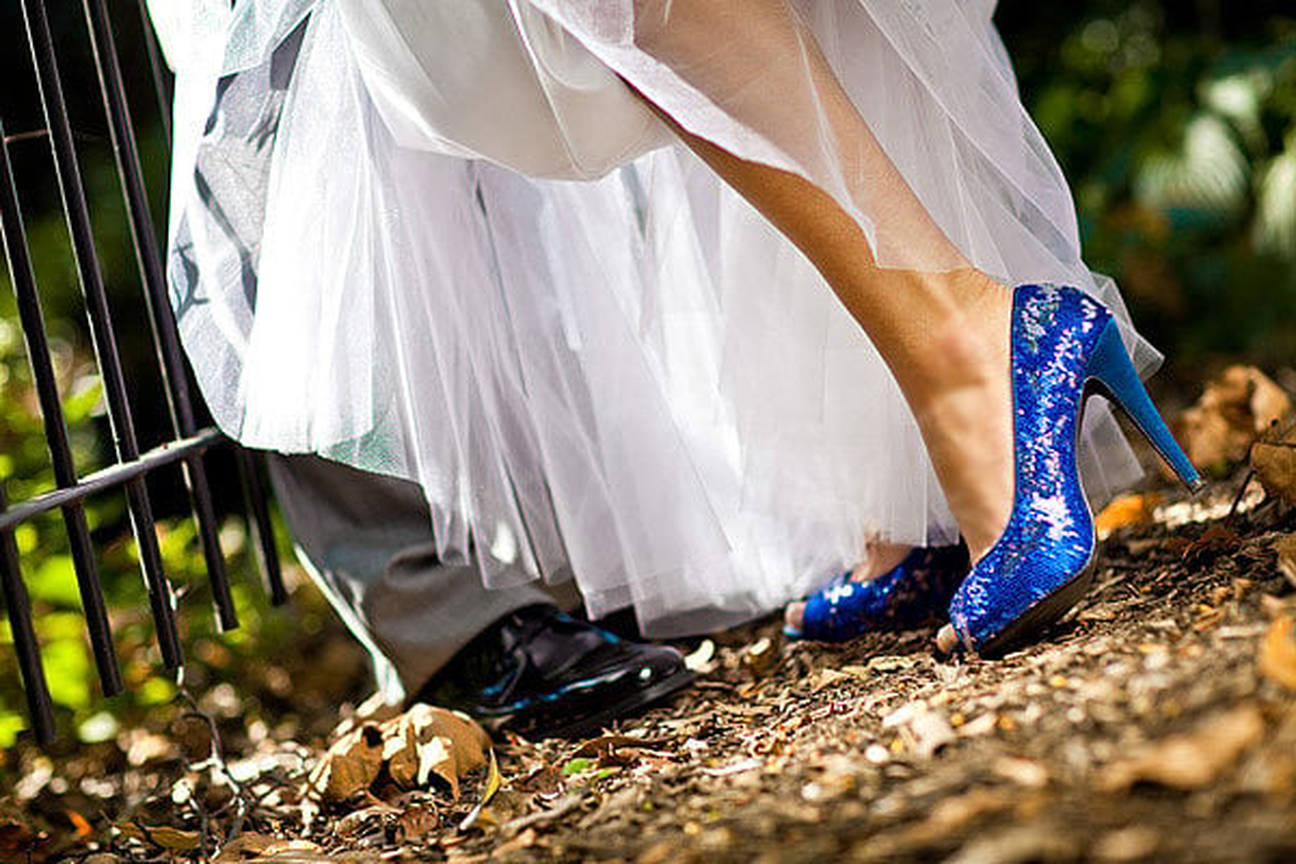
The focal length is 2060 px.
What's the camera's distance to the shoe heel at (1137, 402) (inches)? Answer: 49.6
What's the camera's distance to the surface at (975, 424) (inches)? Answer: 47.5
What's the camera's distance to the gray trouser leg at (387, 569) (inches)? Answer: 57.3
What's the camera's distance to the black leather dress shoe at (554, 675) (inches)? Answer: 55.6
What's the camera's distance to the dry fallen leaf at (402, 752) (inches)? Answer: 51.9
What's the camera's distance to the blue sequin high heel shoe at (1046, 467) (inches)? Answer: 47.0
